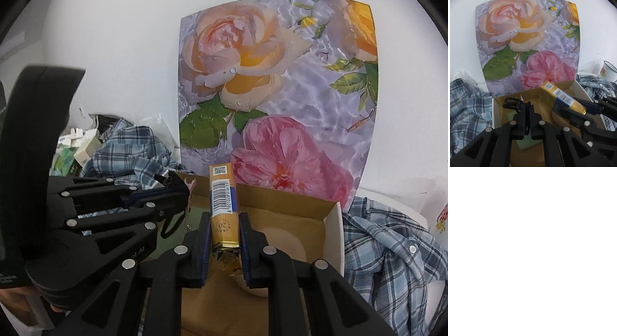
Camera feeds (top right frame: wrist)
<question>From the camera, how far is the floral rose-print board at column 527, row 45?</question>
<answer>Close to 18.1 cm.</answer>
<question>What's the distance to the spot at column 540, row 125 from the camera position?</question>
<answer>Estimated at 7.4 cm.</answer>
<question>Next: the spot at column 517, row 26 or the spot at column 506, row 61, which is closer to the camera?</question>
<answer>Pretty sure it's the spot at column 517, row 26.</answer>
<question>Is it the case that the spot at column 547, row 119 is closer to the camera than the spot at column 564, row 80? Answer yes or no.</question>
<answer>yes</answer>
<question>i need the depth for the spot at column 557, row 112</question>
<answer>I'd say 12.5 cm.</answer>
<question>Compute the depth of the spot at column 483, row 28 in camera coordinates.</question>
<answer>13.6 cm.</answer>
